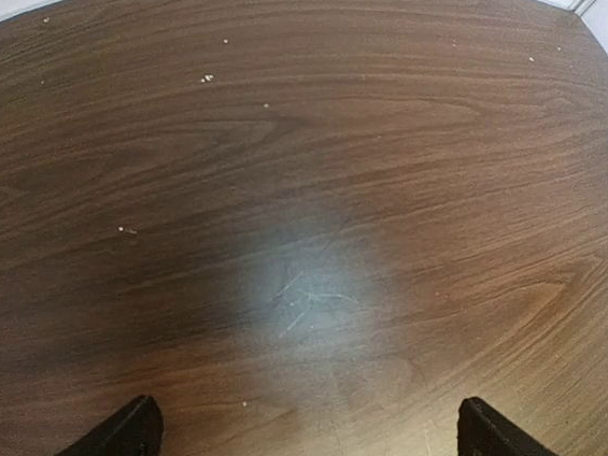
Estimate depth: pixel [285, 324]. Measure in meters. 0.224 meters
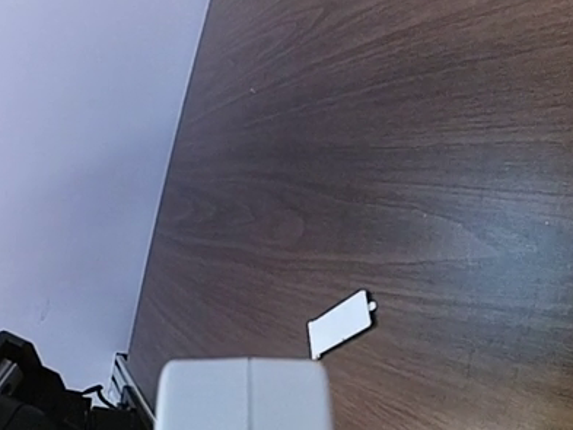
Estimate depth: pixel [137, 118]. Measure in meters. 0.789 meters
